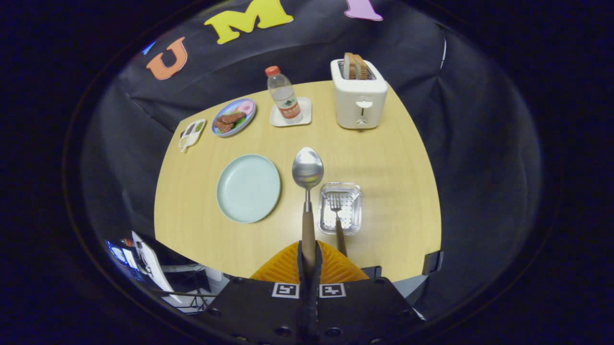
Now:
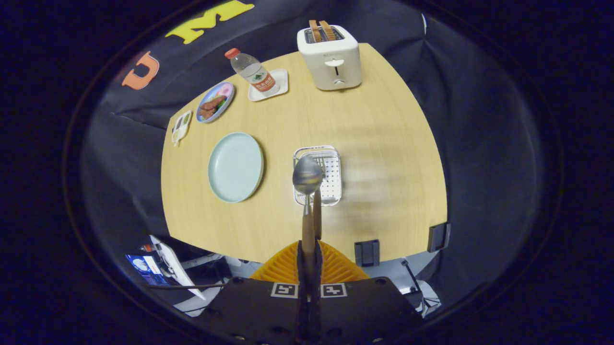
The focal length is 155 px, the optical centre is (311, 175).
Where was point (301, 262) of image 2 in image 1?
on the gripper
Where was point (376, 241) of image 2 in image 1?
[378, 267]
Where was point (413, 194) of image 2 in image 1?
[412, 227]
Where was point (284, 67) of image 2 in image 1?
[308, 96]
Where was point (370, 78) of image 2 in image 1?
[386, 120]
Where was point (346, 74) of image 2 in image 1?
[369, 116]
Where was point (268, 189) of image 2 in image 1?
[280, 216]
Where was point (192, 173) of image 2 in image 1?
[197, 184]
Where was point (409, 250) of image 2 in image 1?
[406, 273]
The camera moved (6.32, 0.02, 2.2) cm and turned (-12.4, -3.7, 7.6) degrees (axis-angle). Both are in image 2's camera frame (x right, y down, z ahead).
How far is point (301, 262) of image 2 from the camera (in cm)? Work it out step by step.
Match in image 1: it moves with the camera, so can't triangulate
Estimated depth ≈ 9.8 cm
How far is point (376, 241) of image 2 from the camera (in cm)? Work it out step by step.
Match in image 1: (378, 267)
Lens distortion: too large to triangulate
Estimated depth ≈ 28.0 cm
